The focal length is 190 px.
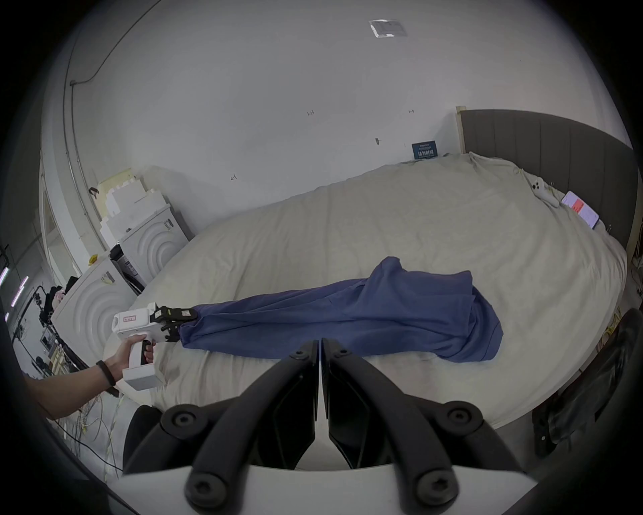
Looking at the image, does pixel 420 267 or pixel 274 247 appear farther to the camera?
pixel 274 247

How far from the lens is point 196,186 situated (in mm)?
1197

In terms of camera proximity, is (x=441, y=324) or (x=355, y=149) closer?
(x=441, y=324)

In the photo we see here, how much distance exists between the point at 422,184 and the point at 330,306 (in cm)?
63.2

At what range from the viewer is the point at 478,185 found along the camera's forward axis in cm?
49.4

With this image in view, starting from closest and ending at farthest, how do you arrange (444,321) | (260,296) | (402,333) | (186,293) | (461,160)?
(444,321), (402,333), (260,296), (186,293), (461,160)

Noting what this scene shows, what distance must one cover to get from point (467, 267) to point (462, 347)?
175mm

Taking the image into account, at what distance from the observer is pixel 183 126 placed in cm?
92.3

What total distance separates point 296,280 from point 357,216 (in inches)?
11.69

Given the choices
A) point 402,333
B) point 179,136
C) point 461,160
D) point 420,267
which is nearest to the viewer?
point 402,333

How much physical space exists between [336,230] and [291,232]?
174 mm

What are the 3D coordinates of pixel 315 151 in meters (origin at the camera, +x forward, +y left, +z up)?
(1.067, 0.038, 0.659)

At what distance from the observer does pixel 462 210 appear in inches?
16.87

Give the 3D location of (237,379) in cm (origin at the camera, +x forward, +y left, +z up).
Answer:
(26.5, 14.5, -20.8)

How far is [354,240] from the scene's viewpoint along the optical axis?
0.488 metres

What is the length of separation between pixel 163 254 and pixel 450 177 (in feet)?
5.691

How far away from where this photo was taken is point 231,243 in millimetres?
772

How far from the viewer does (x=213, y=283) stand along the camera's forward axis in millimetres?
545

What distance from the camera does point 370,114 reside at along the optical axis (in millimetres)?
913

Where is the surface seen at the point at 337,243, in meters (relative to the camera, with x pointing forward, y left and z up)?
(0.498, -0.041, 0.037)

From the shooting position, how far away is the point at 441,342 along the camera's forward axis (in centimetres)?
19.9

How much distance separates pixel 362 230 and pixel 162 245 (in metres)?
1.367

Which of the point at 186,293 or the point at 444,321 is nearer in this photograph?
the point at 444,321
